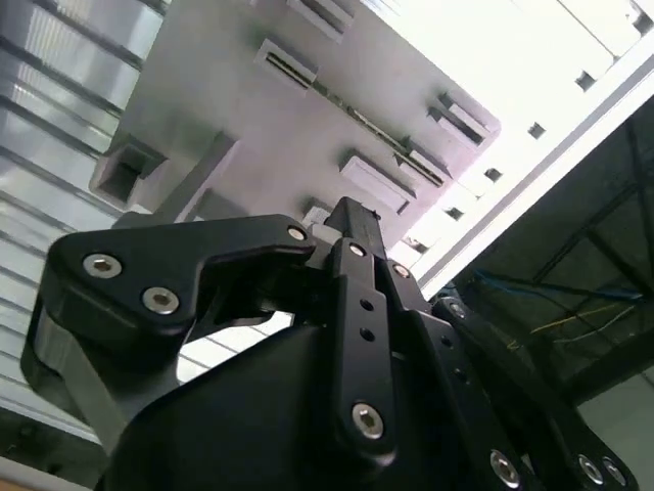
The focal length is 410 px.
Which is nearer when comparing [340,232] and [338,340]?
[338,340]

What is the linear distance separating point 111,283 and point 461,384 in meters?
0.070

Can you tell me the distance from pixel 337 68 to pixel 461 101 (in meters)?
0.082

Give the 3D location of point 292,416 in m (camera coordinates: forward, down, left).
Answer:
(0.068, 0.030, 0.006)

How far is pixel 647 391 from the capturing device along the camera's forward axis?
139.6 cm

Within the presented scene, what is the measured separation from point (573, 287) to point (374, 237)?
1.399m

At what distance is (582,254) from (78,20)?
137.2 centimetres

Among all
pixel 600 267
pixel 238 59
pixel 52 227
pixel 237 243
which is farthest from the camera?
pixel 600 267

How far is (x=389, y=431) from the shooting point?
6.5 cm

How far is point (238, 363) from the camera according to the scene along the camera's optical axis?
0.074m

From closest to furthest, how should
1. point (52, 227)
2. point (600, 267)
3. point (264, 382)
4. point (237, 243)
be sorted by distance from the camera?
point (264, 382)
point (237, 243)
point (52, 227)
point (600, 267)

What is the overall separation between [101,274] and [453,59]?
9.95 inches

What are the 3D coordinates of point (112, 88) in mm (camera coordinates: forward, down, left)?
(275, -105, 146)

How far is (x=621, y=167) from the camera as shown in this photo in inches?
43.59

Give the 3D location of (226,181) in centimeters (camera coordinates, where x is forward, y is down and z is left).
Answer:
(30.0, -4.5, 7.3)

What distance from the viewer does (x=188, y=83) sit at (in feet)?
0.871

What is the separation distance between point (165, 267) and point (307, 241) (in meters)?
0.045

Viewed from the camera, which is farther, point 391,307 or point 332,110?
point 332,110

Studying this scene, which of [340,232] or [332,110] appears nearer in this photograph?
[340,232]

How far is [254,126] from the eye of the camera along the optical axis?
0.911 feet

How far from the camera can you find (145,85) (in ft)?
0.877

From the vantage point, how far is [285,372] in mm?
77

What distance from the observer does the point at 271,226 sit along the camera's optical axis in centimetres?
11.5
